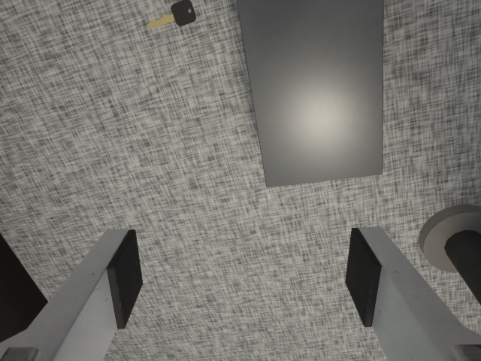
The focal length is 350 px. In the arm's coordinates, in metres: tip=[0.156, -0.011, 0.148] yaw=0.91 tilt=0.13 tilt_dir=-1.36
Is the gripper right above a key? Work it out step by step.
Key: at (176, 15)
Going straight down, the gripper lands at: (260, 108)
Offset right in the image ≈ -0.085 m
Offset up in the image ≈ 0.069 m
Image right, in the arm's axes = (cos(yaw), sin(yaw)) = (cos(0.91), sin(0.91)) = (0.614, 0.790)
Image up, in the arm's axes = (-sin(yaw), cos(yaw)) = (-0.790, 0.614)
Move = offset right × image right + offset up × image up = -0.085 × (0.614, 0.790) + 0.069 × (-0.790, 0.614) = (-0.107, -0.025) m
Goal = tip + move = (0.156, -0.011) + (-0.107, -0.025) = (0.049, -0.036) m
Distance to move = √((-0.107)² + (-0.025)²) = 0.110 m
Lined up (within 0.02 m)? 0.110 ≥ 0.02, so no
